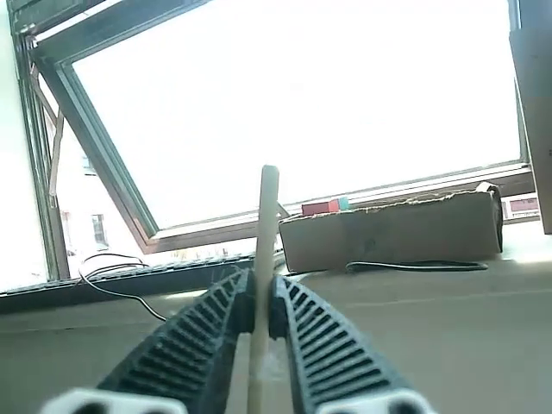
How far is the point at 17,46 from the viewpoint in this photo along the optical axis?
2.160 ft

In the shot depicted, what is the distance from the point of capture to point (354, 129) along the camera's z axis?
0.687m

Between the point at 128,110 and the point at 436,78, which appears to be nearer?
the point at 436,78

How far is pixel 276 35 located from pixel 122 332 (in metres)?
0.497

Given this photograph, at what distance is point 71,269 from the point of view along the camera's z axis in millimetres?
701

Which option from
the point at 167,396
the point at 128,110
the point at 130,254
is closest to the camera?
the point at 167,396

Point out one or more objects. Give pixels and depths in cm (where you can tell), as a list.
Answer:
- big window [301, 103]
- cardboard box [388, 228]: 31.7 cm
- dark cable [414, 266]

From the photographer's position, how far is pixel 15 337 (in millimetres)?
509

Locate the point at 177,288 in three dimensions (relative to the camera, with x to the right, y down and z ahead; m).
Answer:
(-0.113, 0.084, 0.404)

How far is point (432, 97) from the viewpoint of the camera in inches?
24.91

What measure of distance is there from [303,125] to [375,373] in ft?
2.111

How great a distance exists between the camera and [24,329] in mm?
485

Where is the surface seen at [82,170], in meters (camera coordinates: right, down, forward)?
(-0.397, -0.072, 0.761)

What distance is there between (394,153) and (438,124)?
8.5 centimetres

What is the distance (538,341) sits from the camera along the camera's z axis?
303mm

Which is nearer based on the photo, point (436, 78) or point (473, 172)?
point (436, 78)

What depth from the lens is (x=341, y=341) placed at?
3.71 inches

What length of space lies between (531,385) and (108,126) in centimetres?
77.9
